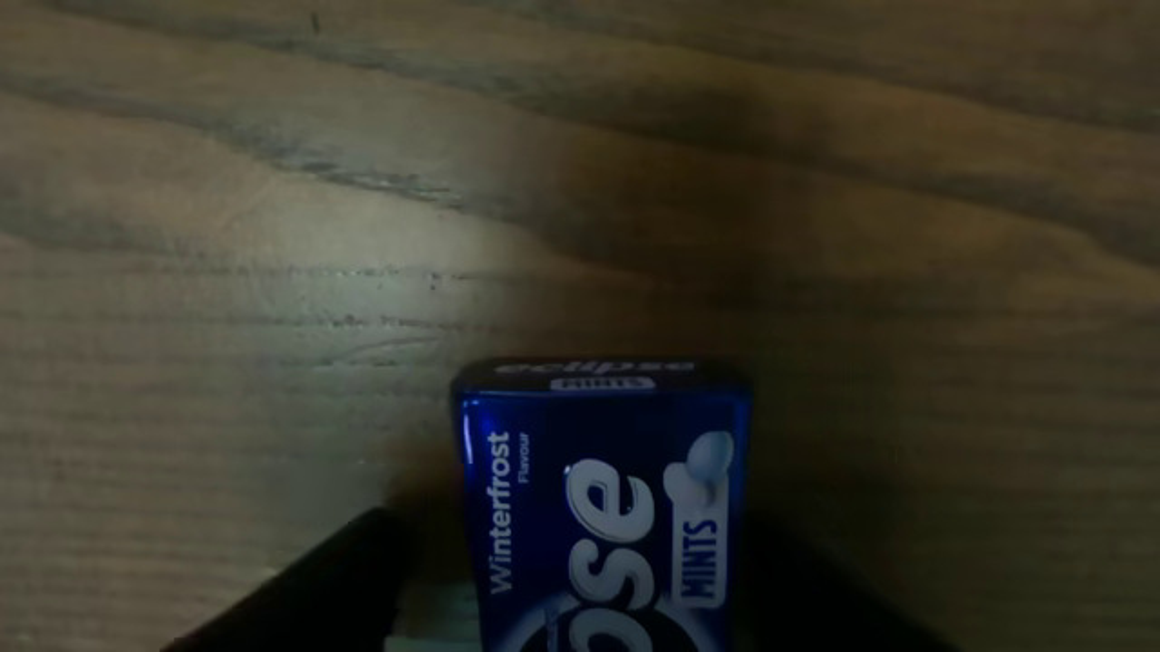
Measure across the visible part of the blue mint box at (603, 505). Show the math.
Actual span: about 3.6 cm
Edges: (466, 505), (740, 505)
Apparent span = 740 - 466 = 274 px
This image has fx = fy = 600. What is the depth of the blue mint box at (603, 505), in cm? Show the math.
Depth = focal length * actual span / apparent span = 600 * 3.6 / 274 = 7.9 cm
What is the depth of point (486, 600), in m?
0.07
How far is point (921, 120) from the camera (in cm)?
9.4
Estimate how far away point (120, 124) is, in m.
0.09
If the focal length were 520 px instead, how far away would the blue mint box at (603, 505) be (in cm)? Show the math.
Depth = focal length * actual span / apparent span = 520 * 3.6 / 274 = 6.8 cm
